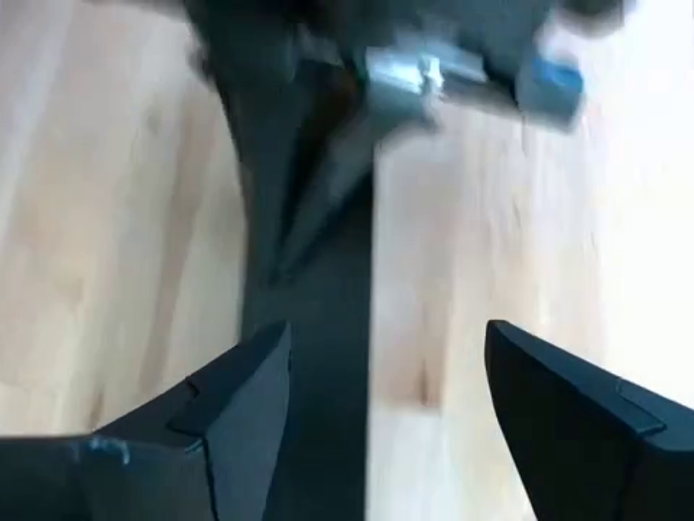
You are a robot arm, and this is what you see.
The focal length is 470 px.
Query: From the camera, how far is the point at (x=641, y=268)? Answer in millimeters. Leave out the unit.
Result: 217
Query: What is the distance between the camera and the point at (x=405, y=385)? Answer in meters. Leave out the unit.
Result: 0.199
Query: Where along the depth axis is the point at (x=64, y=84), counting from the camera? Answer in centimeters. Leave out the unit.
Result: 21.0
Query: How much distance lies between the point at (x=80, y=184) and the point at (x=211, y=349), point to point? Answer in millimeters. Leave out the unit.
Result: 92
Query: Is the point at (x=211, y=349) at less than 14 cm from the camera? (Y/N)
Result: N.
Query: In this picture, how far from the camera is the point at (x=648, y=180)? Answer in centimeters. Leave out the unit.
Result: 22.4
